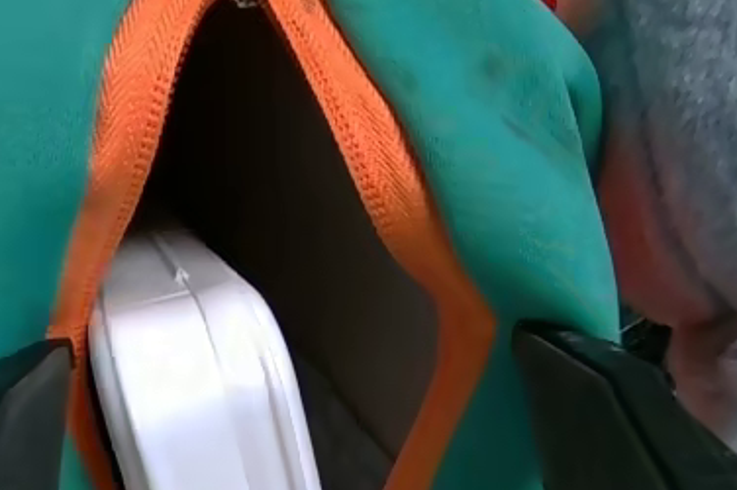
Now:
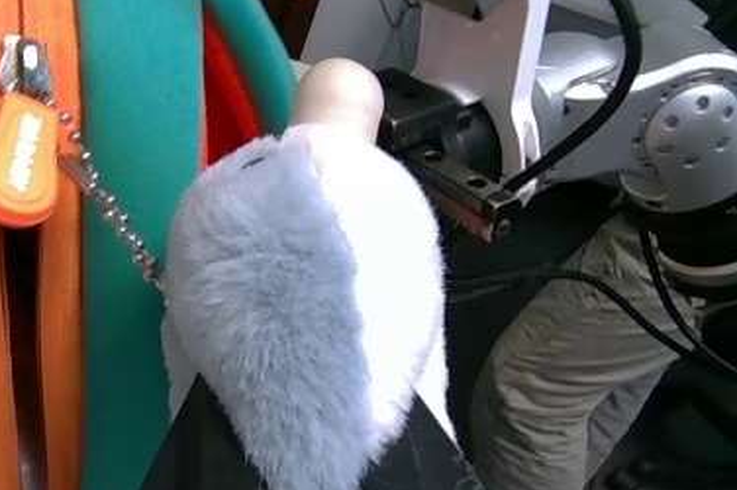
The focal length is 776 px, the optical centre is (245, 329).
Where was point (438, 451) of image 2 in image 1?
on the gripper
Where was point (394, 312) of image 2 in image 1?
out of view
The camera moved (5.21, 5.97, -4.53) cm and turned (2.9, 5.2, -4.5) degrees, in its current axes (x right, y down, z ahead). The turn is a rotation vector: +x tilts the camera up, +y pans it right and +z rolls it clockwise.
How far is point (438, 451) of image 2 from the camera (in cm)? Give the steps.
In image 1: it moves with the camera, so can't triangulate
Depth by eye ≈ 9.2 cm
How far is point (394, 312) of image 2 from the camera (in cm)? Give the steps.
In image 1: out of view, so can't triangulate
Depth by eye ≈ 9.9 cm
